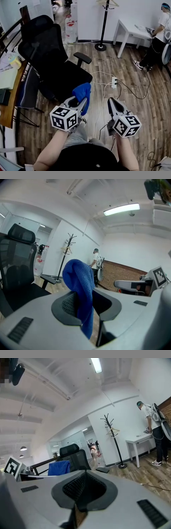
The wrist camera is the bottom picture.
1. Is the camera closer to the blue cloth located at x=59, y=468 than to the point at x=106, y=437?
Yes.
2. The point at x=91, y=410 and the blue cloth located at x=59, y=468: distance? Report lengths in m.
About 2.176 metres apart.
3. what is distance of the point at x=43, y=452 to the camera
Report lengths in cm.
Estimated at 348.7 centimetres.
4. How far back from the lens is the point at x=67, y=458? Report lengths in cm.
Roughly 88.1 centimetres.
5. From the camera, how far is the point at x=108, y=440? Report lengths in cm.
The depth is 177.7 centimetres.
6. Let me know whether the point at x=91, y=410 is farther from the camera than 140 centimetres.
Yes.
